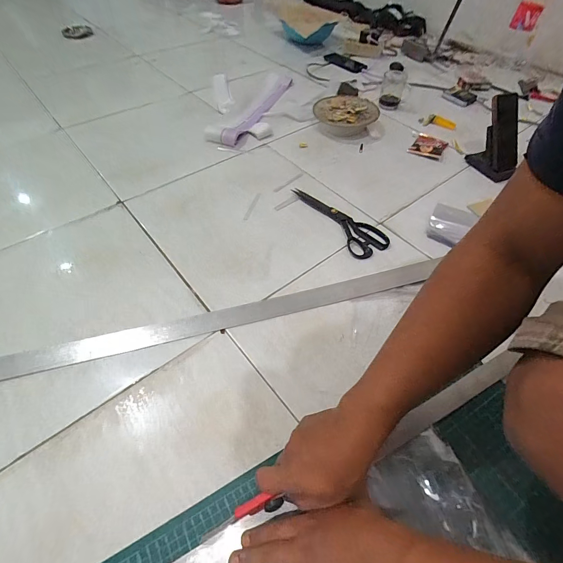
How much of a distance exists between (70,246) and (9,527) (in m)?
0.430

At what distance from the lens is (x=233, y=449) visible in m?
0.404

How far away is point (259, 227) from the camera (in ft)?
2.146

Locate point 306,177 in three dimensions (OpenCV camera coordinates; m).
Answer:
(0.059, -0.251, 0.761)

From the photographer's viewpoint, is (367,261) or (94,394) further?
(367,261)

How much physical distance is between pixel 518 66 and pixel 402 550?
5.286 feet

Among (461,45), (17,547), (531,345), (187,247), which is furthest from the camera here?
(461,45)

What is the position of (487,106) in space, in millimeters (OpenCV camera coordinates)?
(683, -580, 1045)

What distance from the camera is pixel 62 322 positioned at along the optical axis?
497mm

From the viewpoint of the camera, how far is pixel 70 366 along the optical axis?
18.10 inches

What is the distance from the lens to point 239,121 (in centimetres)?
90.4

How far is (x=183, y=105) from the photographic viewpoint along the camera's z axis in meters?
0.964

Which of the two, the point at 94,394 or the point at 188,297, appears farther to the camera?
the point at 188,297

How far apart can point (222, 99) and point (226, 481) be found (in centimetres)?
95.5

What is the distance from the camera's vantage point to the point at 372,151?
33.41 inches

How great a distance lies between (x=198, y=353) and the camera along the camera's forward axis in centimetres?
48.2

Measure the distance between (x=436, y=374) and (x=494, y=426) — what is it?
0.206 meters

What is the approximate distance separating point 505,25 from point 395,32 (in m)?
0.456

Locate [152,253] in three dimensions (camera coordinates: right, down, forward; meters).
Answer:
(-0.247, -0.055, 0.607)

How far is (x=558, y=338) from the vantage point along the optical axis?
21.4 centimetres

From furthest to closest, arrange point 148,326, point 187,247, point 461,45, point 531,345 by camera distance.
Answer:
point 461,45 → point 187,247 → point 148,326 → point 531,345

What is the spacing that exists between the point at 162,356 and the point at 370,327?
33.1 centimetres

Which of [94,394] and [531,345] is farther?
[94,394]
